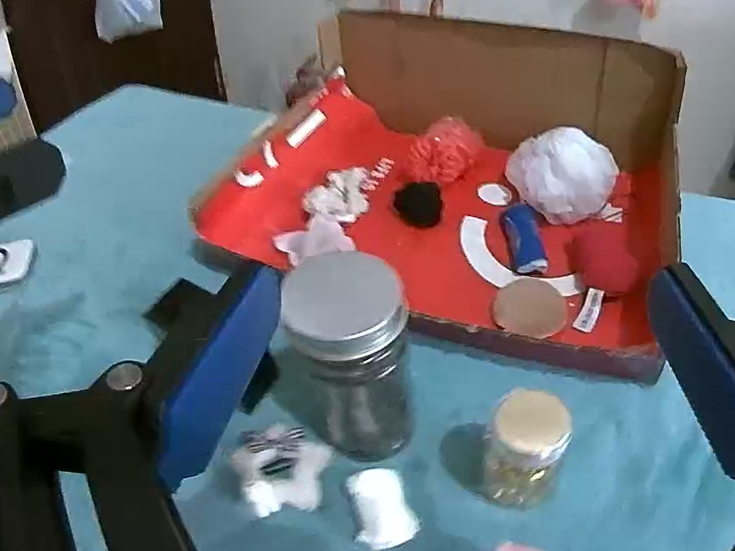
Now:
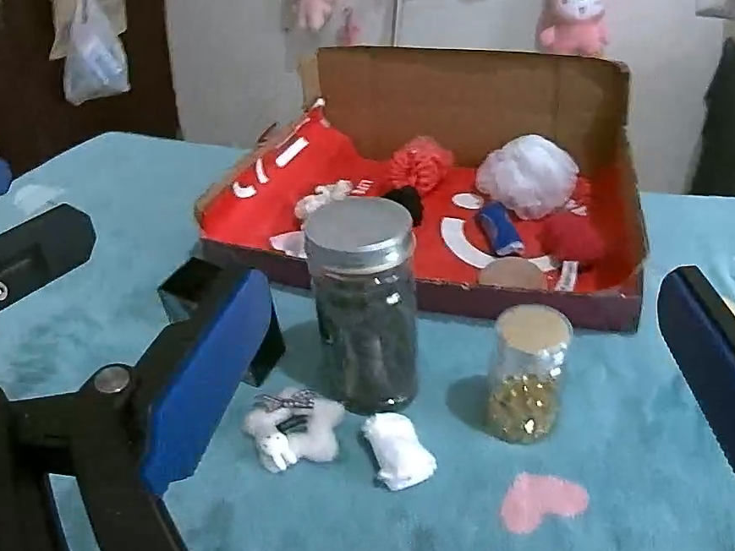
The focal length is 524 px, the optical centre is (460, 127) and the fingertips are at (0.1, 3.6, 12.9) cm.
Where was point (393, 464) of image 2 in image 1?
[373, 528]
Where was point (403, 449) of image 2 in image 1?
[384, 512]
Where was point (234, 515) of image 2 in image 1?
out of view
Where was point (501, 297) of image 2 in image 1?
[512, 343]
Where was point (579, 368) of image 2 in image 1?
[588, 424]
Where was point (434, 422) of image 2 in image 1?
[423, 477]
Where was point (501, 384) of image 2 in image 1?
[496, 458]
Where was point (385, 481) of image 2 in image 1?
[363, 542]
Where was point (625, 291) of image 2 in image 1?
[649, 354]
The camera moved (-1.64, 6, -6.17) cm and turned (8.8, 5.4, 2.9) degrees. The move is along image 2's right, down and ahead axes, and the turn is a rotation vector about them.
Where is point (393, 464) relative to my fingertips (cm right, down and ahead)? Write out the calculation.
In image 1: (373, 528)
Lens distortion: too large to triangulate
Estimated depth ~ 22.8 cm
Right of the camera ~ -3.5 cm
Down from the camera ~ 17.5 cm
Offset = (right, down, depth) - fingertips = (-3.5, 17.5, 22.8) - (0.1, 3.6, 12.9) = (-3.6, 13.9, 9.9) cm
Would closing now pinch that exact spot? no
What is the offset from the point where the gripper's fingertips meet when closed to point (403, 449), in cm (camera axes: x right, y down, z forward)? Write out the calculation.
In image 1: (384, 512)
Lens distortion: too large to triangulate
Estimated depth ~ 23.6 cm
Right of the camera ~ -3.0 cm
Down from the camera ~ 16.9 cm
Offset = (right, down, depth) - fingertips = (-3.0, 16.9, 23.6) - (0.1, 3.6, 12.9) = (-3.1, 13.3, 10.7) cm
Would closing now pinch that exact spot? no
